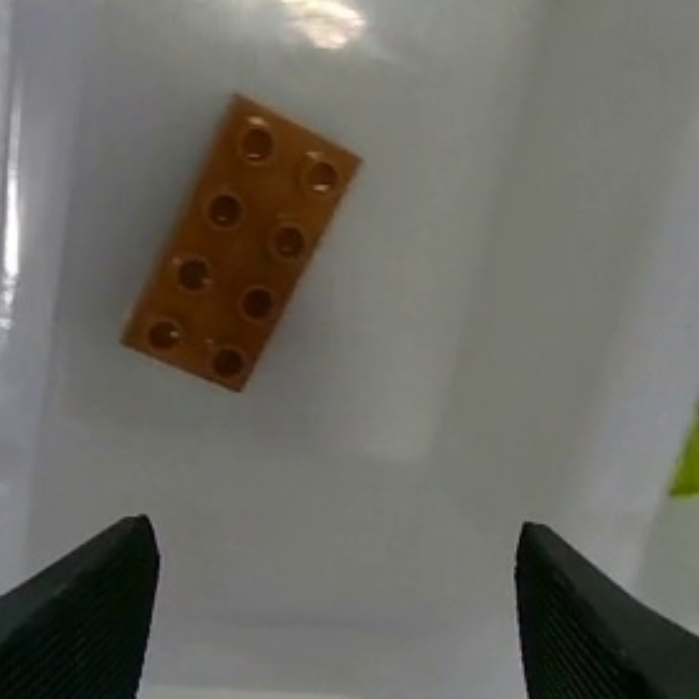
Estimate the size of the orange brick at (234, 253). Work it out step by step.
Real size ≈ 6.3 cm
Opposite edges: (178, 368), (299, 125)
Apparent size = √((299 − 178)² + (368 − 125)²) = 271 px
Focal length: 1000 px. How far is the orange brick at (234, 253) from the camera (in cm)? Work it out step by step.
Distance from the camera = focal length × real size / apparent size = 1000 × 6.3 / 271 = 23.2 cm
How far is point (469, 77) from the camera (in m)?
0.24
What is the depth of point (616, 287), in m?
0.19
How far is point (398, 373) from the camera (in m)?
0.26
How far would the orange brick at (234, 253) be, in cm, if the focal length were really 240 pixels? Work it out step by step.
Distance from the camera = focal length × real size / apparent size = 240 × 6.3 / 271 = 5.6 cm
